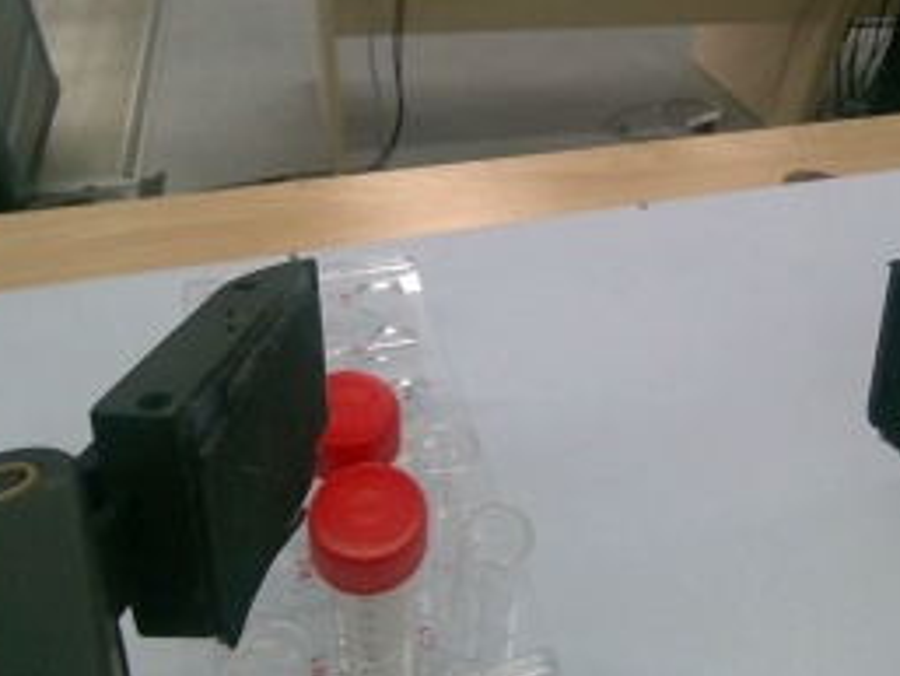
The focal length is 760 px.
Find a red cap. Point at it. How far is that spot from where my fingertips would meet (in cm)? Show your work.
Where the fingertips would meet: at (591, 337), depth ≈ 11.2 cm
Red cap: at (369, 513), depth ≈ 13.1 cm
Ahead = object depth - fingertip depth = 13.1 - 11.2 = 1.9 cm
Right of the fingertips ≈ -3.6 cm
Down from the fingertips ≈ 3.2 cm
Total distance = √(ahead² + right² + down²) = √(1.9² + (-3.6)² + 3.2²) = 5.2 cm
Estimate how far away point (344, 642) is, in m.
0.17
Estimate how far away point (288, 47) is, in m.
2.23
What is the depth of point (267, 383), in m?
0.08
